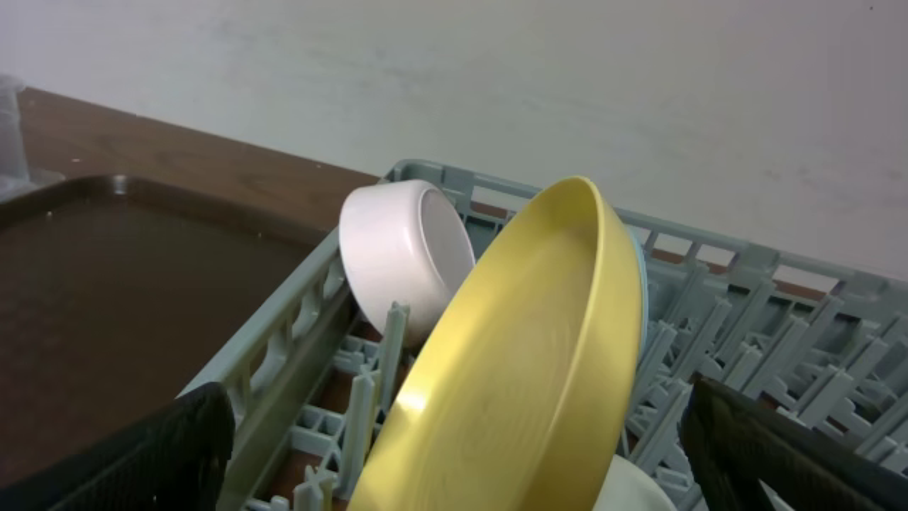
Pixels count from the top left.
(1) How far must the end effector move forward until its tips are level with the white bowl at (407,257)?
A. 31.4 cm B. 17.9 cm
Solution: B
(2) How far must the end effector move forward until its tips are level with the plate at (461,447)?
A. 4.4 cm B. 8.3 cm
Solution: B
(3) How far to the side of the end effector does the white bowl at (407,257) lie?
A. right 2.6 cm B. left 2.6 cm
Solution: B
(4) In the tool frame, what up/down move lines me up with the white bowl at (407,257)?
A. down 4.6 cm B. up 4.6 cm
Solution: A
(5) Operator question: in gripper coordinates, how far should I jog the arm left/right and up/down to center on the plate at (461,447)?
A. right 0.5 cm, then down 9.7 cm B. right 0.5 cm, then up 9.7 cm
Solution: A
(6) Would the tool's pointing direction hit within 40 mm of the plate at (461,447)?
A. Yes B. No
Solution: B
